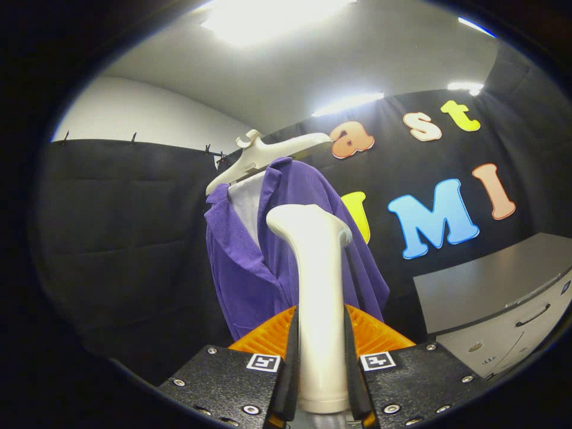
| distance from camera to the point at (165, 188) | 95.0 centimeters |
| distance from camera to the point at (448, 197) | 61.8 centimeters |
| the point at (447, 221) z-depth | 60.6 centimeters |
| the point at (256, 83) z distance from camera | 198.3 centimeters |
